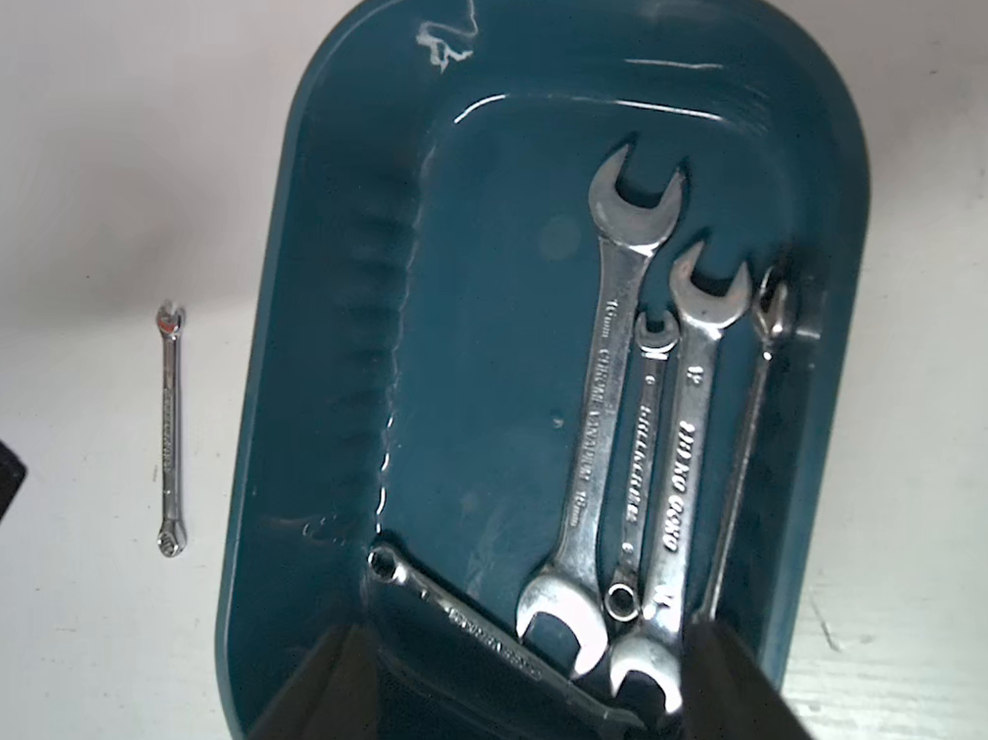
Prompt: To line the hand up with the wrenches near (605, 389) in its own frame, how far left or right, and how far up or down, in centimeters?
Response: right 2.9; down 4.7

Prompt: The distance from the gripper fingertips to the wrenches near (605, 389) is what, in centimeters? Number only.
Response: 14.1

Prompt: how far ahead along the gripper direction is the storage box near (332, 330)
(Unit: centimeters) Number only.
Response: 13.6

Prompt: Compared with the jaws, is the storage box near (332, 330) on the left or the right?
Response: left

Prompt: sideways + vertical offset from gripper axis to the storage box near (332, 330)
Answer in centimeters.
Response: left 6.6; down 2.9

